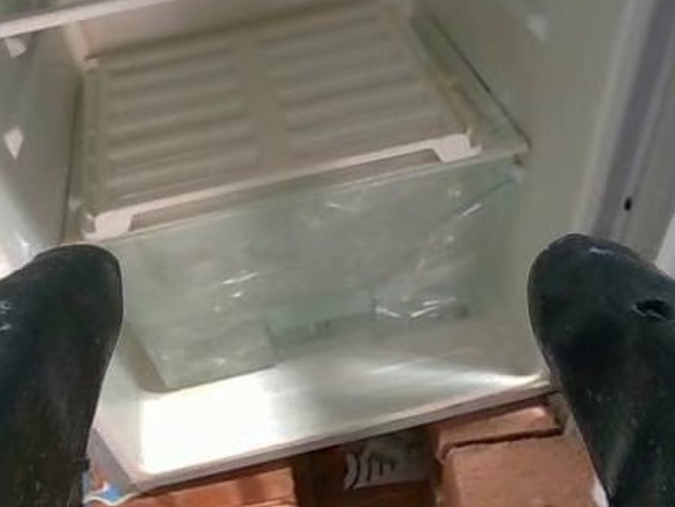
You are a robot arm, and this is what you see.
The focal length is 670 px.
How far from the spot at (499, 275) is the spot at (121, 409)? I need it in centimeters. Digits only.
37.4
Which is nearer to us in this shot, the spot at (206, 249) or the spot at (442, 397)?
spot at (206, 249)
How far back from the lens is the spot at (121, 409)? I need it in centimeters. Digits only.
59.5
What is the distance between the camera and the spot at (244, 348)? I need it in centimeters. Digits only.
66.2
